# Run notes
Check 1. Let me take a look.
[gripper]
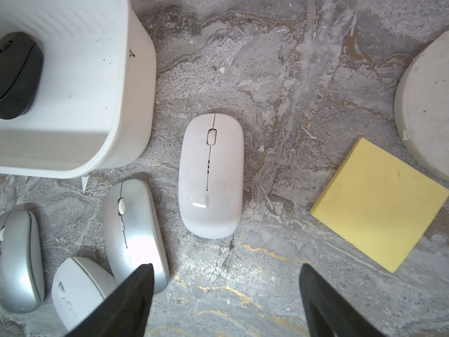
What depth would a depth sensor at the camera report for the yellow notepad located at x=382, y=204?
approximately 15.6 centimetres
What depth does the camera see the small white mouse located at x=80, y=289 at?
approximately 19.0 centimetres
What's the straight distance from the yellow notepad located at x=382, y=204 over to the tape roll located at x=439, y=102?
approximately 8.8 centimetres
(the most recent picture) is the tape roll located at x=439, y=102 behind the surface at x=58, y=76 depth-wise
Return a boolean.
false
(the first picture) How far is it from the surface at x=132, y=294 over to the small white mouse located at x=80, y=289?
approximately 17.0 centimetres
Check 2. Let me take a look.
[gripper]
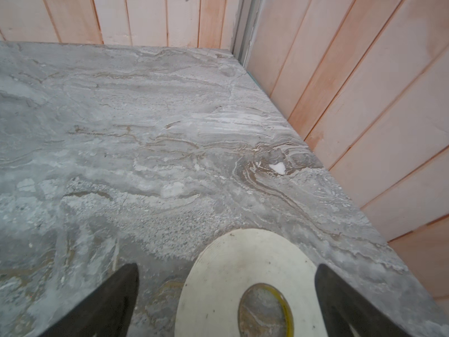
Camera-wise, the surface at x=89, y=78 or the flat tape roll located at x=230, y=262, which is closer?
the flat tape roll located at x=230, y=262
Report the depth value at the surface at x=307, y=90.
approximately 33.6 centimetres
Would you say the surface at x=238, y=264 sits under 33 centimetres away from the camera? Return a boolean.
true
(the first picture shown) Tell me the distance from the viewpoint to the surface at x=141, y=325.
approximately 8.4 centimetres
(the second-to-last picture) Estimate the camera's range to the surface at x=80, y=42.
approximately 22.4 centimetres
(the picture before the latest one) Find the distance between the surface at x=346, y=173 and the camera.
approximately 16.1 centimetres
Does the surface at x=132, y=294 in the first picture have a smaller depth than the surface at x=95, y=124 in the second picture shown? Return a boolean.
true
